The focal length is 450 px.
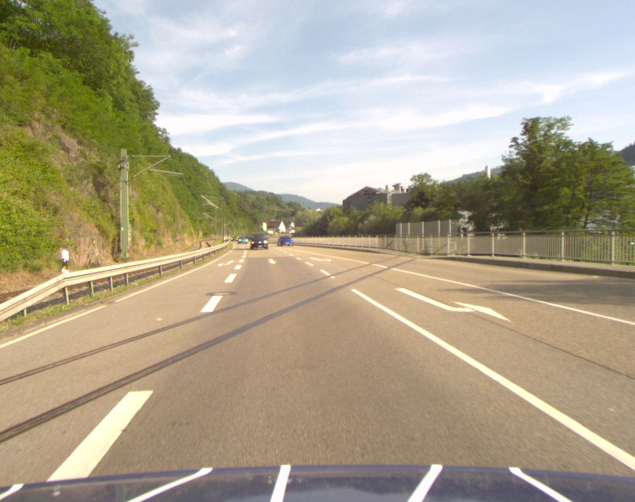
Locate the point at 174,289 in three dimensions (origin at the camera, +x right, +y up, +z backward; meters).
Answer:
(-4.75, -1.26, -14.38)

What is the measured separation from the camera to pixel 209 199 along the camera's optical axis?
6689 cm

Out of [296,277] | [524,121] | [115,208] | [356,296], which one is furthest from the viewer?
[524,121]

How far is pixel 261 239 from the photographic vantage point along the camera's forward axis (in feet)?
163

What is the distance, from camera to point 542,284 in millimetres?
12071

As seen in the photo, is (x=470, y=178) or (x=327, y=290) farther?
(x=470, y=178)

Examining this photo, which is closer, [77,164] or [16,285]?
[16,285]

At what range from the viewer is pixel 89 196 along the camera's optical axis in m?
29.9

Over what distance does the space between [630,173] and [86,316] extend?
61241mm

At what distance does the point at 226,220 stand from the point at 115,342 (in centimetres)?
6224

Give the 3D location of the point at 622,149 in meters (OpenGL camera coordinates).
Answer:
(37.94, 12.71, -58.72)

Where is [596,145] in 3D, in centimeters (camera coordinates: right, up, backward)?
(3287, 1247, -5529)

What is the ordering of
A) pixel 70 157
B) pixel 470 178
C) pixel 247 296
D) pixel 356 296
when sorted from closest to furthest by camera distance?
1. pixel 356 296
2. pixel 247 296
3. pixel 70 157
4. pixel 470 178

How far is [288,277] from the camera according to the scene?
16.8 meters

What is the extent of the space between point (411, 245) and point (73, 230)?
869 inches

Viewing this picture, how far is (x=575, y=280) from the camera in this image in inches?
509

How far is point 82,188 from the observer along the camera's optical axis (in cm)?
2922

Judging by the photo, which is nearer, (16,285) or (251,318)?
(251,318)

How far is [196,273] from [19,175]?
39.6 feet

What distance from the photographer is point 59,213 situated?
2308 cm

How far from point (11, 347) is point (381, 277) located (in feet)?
36.2

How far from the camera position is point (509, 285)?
1218 cm

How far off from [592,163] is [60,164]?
55.4 metres
